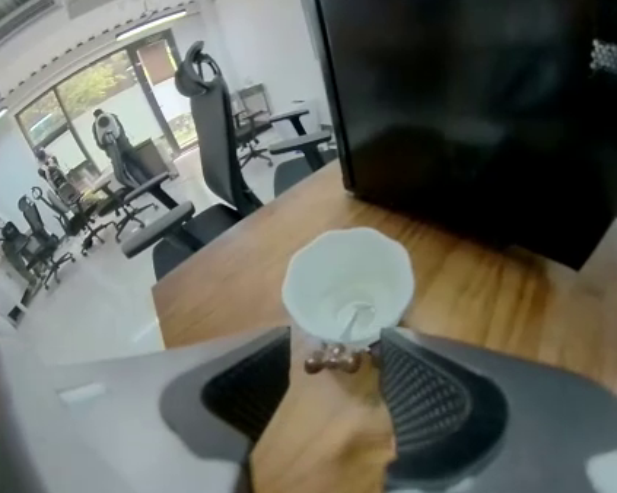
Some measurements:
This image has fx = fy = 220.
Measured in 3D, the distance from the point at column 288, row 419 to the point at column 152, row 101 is 5.26 m.
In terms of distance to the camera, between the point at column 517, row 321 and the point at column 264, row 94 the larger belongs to the point at column 264, row 94.
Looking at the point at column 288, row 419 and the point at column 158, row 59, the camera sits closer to the point at column 288, row 419.
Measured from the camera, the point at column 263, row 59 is 2.53 m away.
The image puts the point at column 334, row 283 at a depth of 0.21 m.
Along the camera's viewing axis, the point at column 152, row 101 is 3.30 m out.
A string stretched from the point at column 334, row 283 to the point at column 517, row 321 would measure 0.20 m.
